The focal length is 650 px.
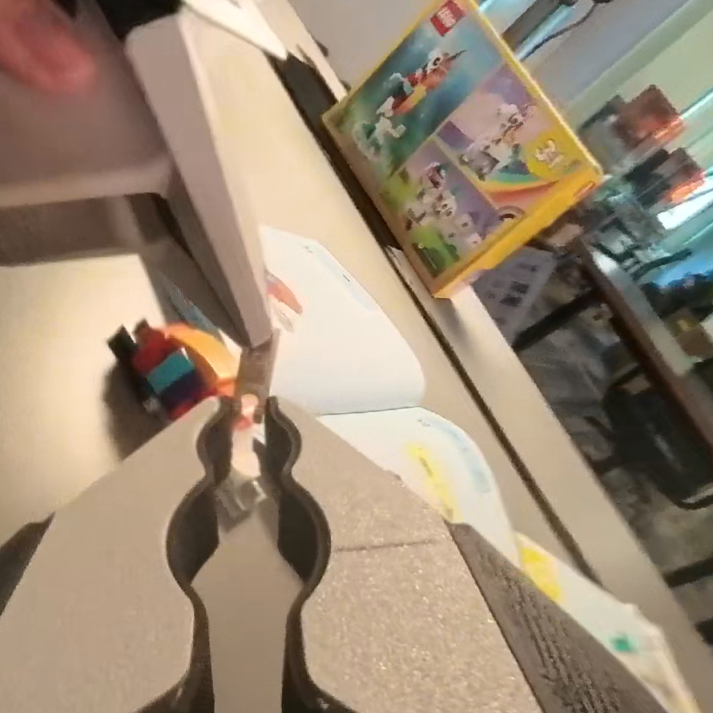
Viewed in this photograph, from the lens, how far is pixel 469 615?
7.9 cm

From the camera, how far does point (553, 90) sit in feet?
17.46

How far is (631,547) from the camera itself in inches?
22.45

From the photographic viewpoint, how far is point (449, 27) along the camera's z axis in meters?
0.57

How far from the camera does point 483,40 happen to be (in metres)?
0.55

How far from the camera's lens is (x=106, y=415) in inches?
7.94

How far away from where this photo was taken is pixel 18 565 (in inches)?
3.08

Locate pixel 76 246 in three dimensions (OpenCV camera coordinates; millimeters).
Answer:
(-69, -25, 153)

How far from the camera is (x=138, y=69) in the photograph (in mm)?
128

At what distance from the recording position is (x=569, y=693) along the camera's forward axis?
0.231 ft
